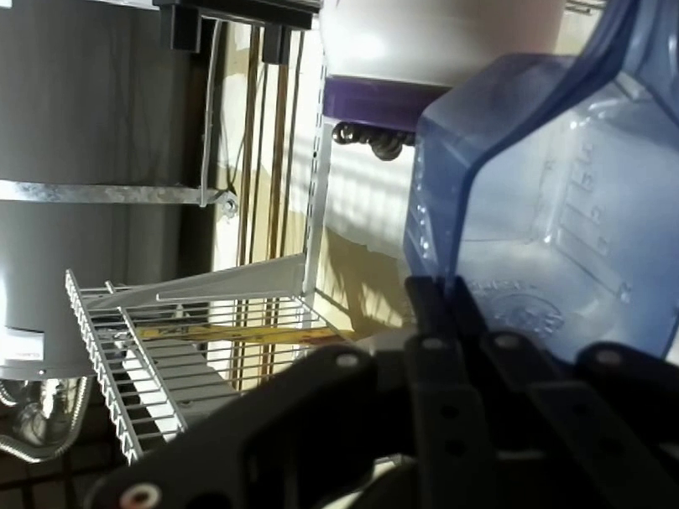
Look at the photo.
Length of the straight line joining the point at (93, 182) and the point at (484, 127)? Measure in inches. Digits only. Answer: 42.4
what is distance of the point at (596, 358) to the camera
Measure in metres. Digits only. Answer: 0.122
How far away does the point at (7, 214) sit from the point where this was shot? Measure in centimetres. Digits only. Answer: 106.7
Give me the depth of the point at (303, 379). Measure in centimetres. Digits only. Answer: 11.4
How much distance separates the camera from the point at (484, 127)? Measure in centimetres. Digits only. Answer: 15.5
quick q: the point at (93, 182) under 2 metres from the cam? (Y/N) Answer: Y
